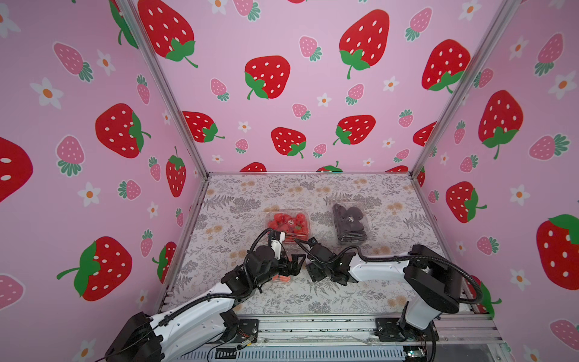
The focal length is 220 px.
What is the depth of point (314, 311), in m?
0.80
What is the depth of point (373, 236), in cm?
99.3
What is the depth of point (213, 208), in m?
1.09
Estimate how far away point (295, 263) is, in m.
0.70
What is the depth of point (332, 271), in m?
0.68
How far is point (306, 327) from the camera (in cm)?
77.3
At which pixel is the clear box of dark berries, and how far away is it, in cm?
(351, 226), 95.6 cm
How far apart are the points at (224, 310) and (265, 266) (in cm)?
14.4
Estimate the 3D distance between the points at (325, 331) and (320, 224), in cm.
43.0
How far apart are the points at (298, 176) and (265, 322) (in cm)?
72.1
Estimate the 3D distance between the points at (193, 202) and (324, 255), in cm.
81.1
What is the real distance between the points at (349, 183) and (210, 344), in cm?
92.3
